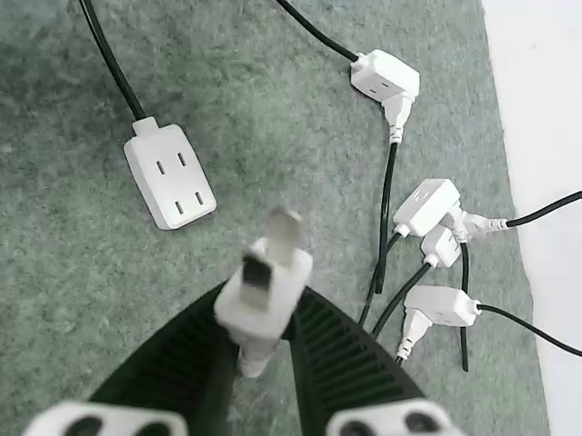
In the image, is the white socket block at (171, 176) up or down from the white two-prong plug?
Up
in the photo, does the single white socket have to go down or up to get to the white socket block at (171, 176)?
Down
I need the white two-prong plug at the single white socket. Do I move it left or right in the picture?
Right
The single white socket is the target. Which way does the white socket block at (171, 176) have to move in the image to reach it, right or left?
Right
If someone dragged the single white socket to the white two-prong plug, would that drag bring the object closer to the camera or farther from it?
Closer
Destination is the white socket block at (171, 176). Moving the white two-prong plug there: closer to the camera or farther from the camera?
Farther
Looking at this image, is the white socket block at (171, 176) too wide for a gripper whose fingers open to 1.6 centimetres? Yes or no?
Yes
